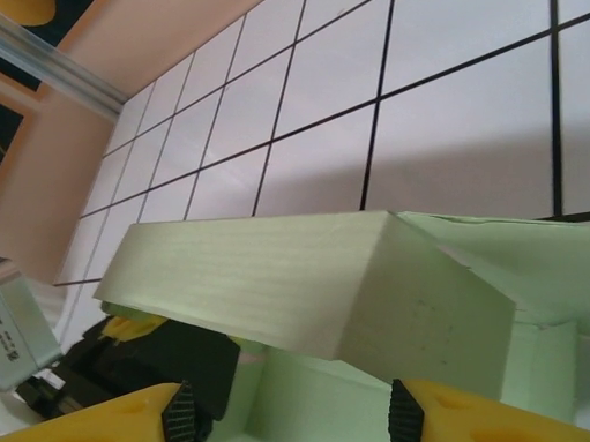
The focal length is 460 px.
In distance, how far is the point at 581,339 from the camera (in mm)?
160

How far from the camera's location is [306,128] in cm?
33.3

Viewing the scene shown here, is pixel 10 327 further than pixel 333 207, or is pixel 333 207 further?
pixel 333 207

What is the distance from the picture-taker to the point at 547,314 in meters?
0.156

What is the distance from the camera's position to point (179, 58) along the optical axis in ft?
2.044

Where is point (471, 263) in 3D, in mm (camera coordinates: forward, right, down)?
(126, 49, 12)

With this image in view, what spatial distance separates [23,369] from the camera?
5.90 inches

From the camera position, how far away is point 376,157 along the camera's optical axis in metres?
0.270

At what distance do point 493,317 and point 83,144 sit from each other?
2.420ft

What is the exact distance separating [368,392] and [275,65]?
297 mm

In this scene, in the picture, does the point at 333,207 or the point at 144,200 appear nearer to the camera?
the point at 333,207

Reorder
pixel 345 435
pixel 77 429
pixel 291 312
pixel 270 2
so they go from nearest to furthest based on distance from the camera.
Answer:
pixel 77 429, pixel 291 312, pixel 345 435, pixel 270 2

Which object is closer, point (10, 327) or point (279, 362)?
point (10, 327)

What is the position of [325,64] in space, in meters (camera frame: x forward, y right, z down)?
(0.351, 0.023, -0.119)

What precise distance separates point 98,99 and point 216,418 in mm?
671

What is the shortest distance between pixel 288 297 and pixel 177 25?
57.1 cm

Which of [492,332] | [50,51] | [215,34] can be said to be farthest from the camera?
[50,51]

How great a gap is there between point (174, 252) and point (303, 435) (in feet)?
0.408

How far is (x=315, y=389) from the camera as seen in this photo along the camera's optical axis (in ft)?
0.758

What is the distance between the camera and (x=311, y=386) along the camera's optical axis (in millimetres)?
234

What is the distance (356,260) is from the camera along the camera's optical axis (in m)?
0.105

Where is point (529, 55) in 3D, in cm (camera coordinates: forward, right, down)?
(22.5, 11.3, -8.0)

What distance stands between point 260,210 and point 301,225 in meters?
0.207
